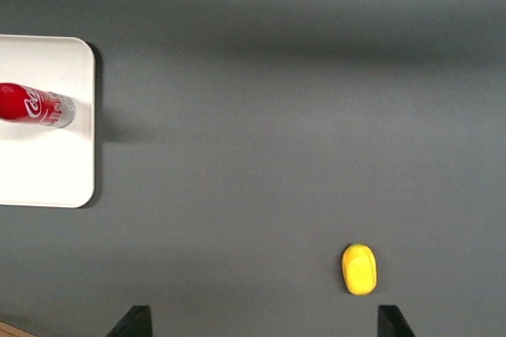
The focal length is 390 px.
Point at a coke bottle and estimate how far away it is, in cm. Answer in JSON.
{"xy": [21, 106], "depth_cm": 48.1}
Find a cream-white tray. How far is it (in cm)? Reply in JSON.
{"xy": [31, 175], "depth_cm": 60.4}
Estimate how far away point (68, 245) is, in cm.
61.5
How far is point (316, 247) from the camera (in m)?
0.617
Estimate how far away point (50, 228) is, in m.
0.613
